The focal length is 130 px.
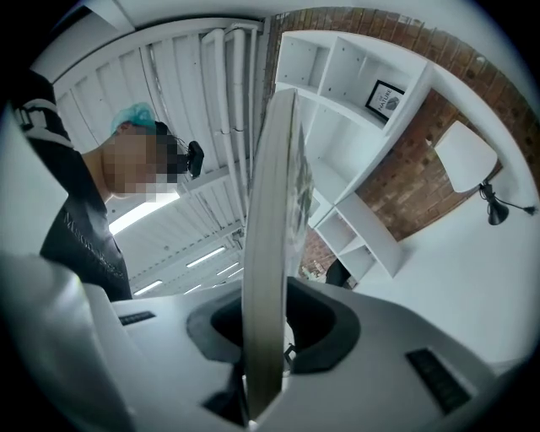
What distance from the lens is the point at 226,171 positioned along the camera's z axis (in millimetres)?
1880

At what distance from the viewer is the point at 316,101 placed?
41.6 cm

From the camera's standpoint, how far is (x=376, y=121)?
34.4 cm

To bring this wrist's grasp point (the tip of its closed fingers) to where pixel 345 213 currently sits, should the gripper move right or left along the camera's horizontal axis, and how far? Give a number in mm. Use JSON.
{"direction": "right", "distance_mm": 386}

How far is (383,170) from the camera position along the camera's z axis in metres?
0.559

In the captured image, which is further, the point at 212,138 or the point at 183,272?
the point at 183,272

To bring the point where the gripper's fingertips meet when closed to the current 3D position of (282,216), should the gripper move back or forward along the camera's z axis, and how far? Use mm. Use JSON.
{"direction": "back", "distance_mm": 34}

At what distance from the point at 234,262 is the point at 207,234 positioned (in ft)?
8.246

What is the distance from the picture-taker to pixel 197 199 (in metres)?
2.093

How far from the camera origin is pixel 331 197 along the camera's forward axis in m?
0.658

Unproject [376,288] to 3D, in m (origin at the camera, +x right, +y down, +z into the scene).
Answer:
(0.540, 0.386, 0.499)

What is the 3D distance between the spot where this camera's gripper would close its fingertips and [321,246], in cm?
150.1

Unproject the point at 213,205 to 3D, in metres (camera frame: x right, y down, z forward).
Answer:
(-1.213, -0.179, 2.459)

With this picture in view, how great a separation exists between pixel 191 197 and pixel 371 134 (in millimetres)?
2425

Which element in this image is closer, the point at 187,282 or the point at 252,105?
the point at 252,105

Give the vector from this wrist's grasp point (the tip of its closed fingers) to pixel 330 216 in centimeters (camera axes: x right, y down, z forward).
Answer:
(36.0, -3.9, 64.2)

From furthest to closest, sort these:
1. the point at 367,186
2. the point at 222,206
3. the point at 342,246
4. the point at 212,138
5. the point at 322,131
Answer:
the point at 222,206 > the point at 212,138 > the point at 342,246 > the point at 367,186 > the point at 322,131

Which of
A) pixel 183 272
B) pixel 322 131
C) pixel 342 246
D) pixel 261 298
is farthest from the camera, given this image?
pixel 183 272

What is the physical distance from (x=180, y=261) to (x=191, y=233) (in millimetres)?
1073

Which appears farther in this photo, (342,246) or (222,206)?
(222,206)

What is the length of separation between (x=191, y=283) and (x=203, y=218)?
3.774 metres

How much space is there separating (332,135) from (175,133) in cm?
162.3

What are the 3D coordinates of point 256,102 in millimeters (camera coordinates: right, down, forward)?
(-177, -1211, 1112)

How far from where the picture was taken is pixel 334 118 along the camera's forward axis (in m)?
0.539

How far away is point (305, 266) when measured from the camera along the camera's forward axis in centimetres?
196.0

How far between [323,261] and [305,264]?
1.856 ft

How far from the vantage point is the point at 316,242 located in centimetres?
148.7
